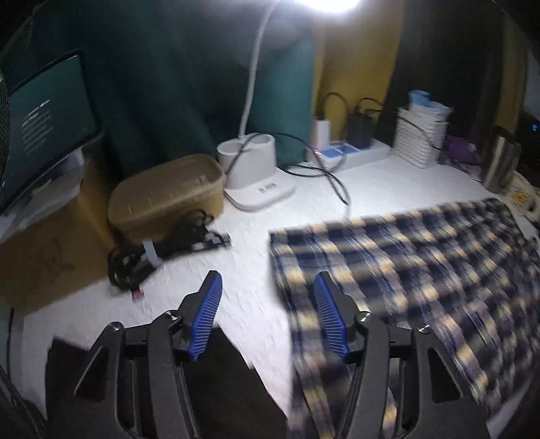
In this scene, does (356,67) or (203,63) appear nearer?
(203,63)

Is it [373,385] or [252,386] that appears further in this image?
[252,386]

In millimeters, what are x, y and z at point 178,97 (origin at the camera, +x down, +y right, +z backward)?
(-170, -123, -222)

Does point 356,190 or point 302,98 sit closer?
point 302,98

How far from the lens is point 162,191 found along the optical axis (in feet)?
0.728

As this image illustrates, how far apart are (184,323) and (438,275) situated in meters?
0.234

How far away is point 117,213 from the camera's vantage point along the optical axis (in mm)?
194

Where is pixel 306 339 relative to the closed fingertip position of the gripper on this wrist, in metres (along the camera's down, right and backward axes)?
(0.057, 0.030, -0.012)

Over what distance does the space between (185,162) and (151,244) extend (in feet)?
0.449

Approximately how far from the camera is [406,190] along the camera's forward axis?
301mm

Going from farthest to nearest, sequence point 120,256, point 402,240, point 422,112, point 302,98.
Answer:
1. point 422,112
2. point 302,98
3. point 402,240
4. point 120,256

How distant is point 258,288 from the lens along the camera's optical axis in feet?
0.625

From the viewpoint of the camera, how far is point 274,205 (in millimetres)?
284

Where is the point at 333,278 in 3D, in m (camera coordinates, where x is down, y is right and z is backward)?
(0.049, 0.058, -0.172)

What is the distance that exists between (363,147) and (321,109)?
114 mm

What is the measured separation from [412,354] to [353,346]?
0.082 ft

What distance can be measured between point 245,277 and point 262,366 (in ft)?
0.297

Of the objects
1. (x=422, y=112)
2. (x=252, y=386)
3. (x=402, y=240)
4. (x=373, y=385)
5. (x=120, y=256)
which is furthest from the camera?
(x=422, y=112)

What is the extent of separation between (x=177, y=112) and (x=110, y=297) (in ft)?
0.831

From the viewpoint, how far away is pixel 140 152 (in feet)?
0.869

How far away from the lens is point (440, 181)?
1.049ft

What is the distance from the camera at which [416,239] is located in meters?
0.202

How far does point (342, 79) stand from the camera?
293 mm

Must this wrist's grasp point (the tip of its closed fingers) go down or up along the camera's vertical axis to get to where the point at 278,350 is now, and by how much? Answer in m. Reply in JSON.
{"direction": "down", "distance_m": 0.069}

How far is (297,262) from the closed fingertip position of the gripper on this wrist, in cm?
6.4

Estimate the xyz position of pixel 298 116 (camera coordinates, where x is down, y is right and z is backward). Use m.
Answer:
(-0.163, 0.045, -0.284)

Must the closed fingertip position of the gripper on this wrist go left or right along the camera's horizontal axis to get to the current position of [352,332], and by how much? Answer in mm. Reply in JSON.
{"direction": "right", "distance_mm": 33}
